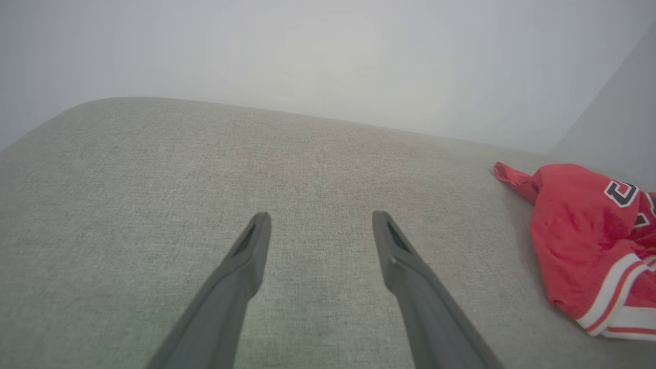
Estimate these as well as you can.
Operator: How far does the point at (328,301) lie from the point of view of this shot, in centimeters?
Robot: Approx. 15.2 cm
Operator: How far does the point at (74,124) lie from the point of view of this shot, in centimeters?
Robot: Approx. 24.6 cm
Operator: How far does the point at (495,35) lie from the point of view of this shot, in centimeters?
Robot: Approx. 43.8 cm
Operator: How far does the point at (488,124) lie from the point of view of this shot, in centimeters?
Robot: Approx. 57.0 cm
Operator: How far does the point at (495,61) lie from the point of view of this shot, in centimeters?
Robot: Approx. 47.1 cm
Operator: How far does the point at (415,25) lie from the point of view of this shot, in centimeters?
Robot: Approx. 40.3 cm
